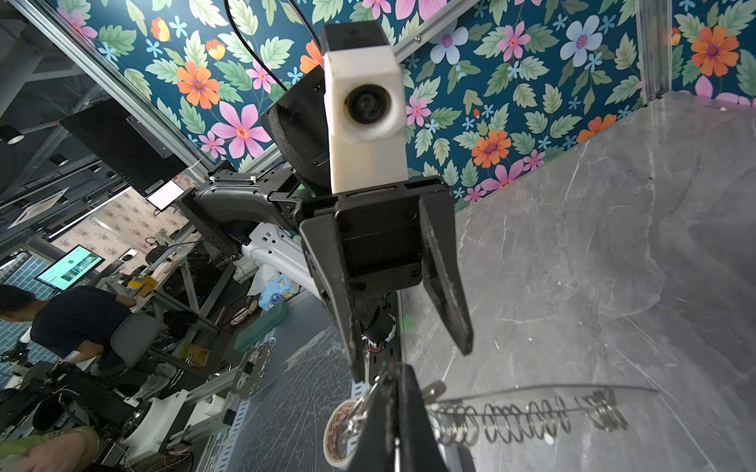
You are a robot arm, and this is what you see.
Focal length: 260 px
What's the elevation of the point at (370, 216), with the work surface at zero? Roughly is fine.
approximately 14 inches
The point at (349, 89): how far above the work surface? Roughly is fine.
approximately 16 inches
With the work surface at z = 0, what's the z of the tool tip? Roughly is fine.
approximately 14 inches
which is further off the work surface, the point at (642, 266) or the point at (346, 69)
the point at (346, 69)
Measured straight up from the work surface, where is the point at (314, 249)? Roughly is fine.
approximately 15 inches
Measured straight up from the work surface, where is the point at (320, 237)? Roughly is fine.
approximately 15 inches
